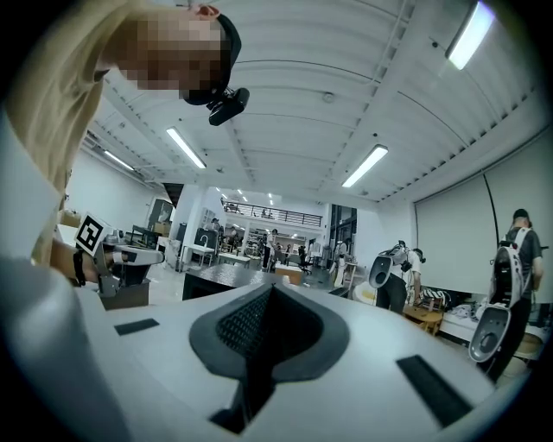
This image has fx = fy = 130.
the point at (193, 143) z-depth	91 inches
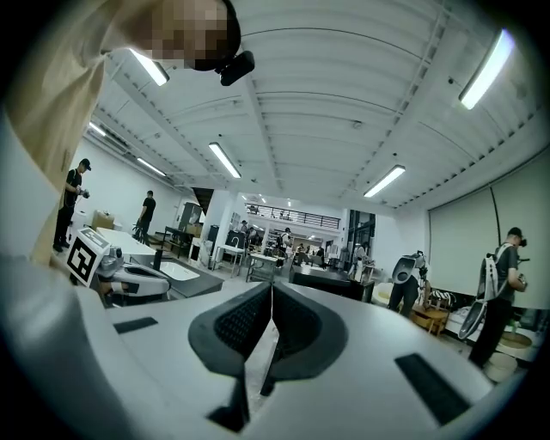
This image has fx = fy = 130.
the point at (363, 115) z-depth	48 inches
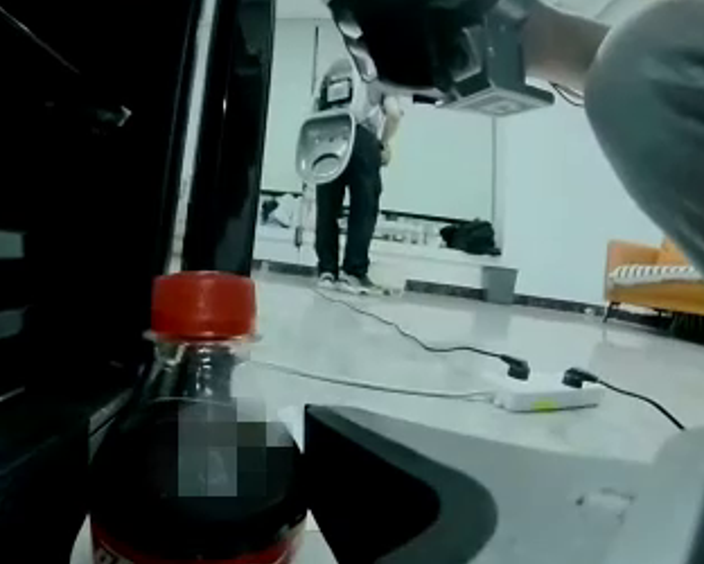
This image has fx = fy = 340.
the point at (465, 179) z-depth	134 inches
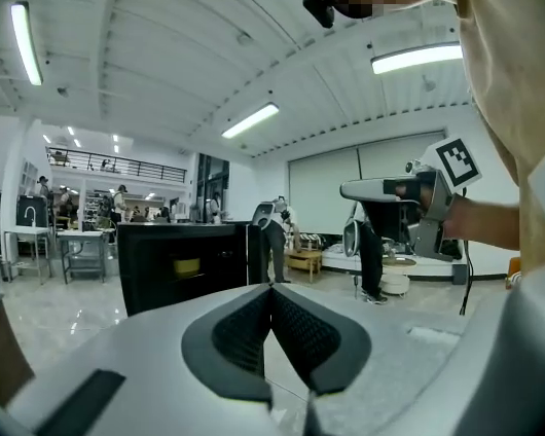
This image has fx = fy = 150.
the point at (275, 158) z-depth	156 inches
